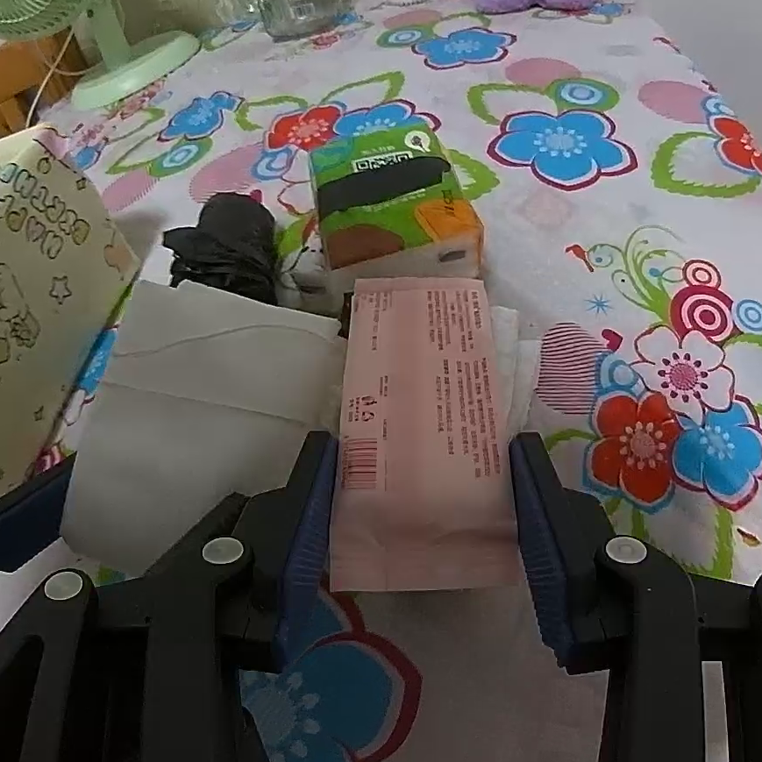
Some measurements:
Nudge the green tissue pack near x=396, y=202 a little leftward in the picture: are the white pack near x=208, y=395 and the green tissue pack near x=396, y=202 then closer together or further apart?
closer together

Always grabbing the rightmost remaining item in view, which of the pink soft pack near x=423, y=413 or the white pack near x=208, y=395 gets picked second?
the white pack

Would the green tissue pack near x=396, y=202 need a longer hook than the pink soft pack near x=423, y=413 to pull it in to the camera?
yes

